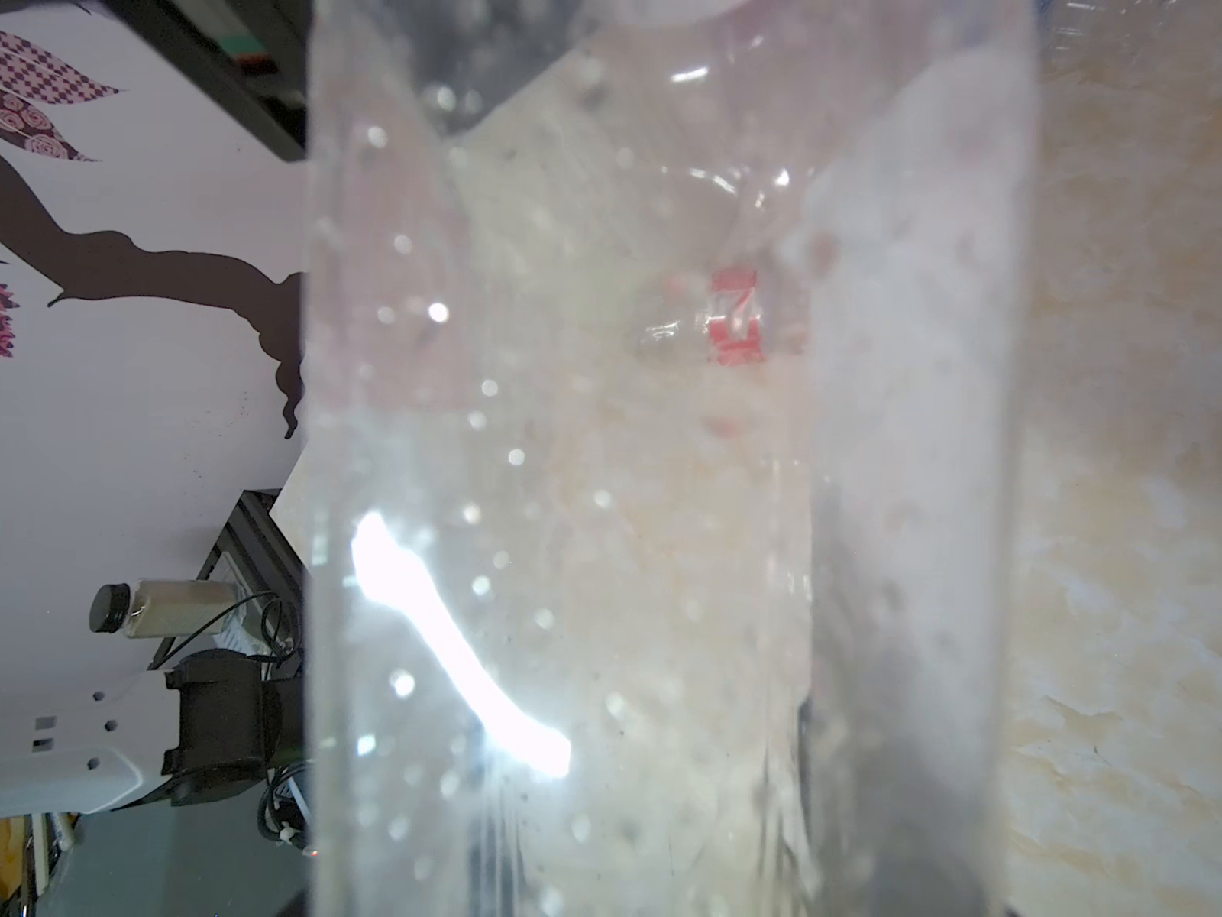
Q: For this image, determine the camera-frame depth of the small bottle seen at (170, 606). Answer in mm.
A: The camera is 522mm from the small bottle seen at (170, 606).
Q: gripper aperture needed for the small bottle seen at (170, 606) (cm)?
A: It's about 5.3cm across.
